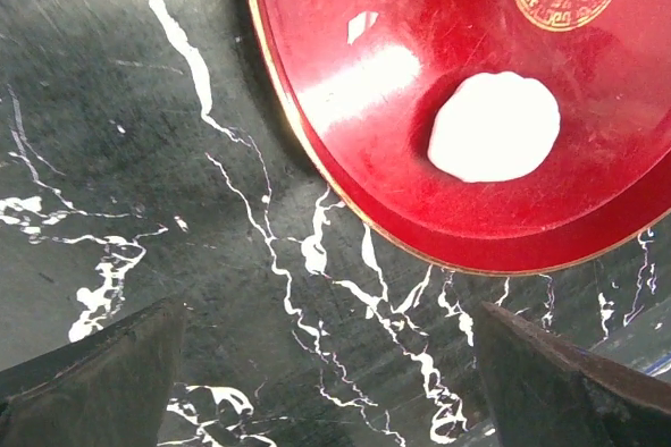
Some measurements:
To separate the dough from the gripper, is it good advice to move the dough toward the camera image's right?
yes

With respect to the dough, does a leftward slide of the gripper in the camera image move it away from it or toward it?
away from it

